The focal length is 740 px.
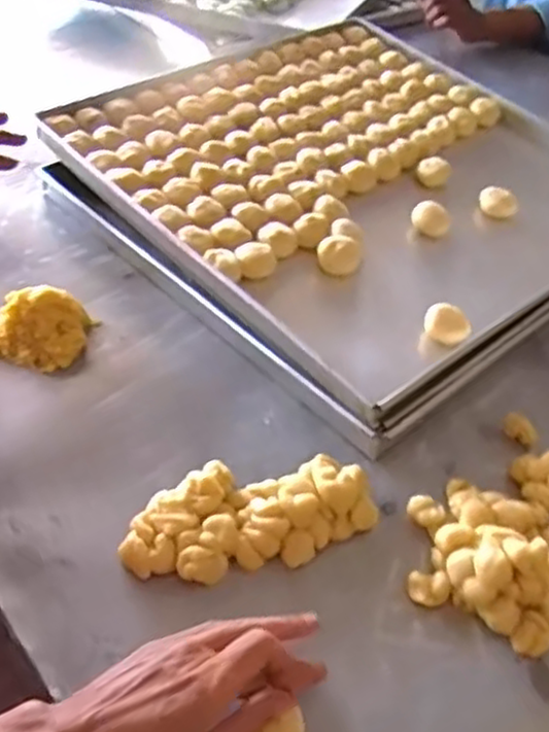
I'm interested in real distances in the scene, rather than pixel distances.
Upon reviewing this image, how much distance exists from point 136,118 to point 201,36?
0.425m

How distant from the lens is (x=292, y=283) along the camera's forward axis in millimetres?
687

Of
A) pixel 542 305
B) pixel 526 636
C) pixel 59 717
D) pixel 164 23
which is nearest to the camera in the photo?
pixel 59 717

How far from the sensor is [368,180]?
0.804 metres

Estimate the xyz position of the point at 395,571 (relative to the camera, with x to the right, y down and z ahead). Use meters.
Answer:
(0.085, 0.145, 0.518)

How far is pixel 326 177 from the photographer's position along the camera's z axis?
0.786 metres

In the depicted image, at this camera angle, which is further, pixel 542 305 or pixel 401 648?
pixel 542 305

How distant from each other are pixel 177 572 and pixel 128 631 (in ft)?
0.153

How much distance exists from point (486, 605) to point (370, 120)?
0.597m

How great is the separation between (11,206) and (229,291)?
0.348 meters

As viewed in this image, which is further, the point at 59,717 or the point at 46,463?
the point at 46,463

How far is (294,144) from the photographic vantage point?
0.825 metres

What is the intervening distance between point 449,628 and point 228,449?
0.216 m

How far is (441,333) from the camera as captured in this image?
63.5 cm

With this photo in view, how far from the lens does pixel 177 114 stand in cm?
84.1

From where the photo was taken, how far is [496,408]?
64.1cm

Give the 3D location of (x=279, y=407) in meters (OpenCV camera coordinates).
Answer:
(0.005, 0.035, 0.624)

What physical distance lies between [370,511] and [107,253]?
0.399 m

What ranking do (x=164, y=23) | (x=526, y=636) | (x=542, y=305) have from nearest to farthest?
(x=526, y=636) < (x=542, y=305) < (x=164, y=23)

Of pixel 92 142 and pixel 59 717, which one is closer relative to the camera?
pixel 59 717

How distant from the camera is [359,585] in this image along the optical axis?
1.660 ft

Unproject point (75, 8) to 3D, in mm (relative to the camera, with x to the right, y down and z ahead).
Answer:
(-344, -621, 1292)

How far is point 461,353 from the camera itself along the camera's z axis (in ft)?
2.014
